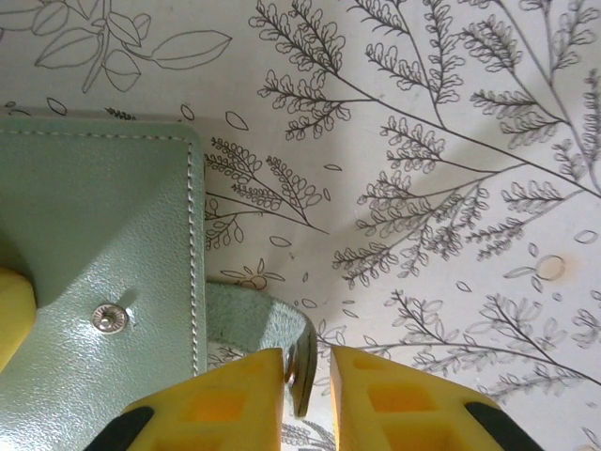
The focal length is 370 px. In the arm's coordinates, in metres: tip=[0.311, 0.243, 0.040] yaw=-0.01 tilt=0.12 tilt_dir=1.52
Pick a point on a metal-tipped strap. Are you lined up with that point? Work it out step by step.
Metal-tipped strap: at (254, 315)
Where the gripper would land: (306, 308)
Gap right in the picture ≈ -0.017 m
Gap up in the picture ≈ -0.001 m
Picture right, in the arm's axes = (cos(yaw), sin(yaw)) = (cos(-0.01), sin(-0.01)) = (1.000, -0.010)
Picture up, in the arm's axes = (-sin(yaw), cos(yaw)) = (0.010, 1.000)
Move = gap right × picture right + gap up × picture up = -0.017 × (1.000, -0.010) + (-0.001) × (0.010, 1.000) = (-0.017, -0.001) m
Target = tip + move = (0.311, 0.243) + (-0.017, -0.001) = (0.294, 0.242) m
Length of the move = √((-0.017)² + (-0.001)²) = 0.017 m
Lined up (within 0.02 m)? 0.017 < 0.02, so yes
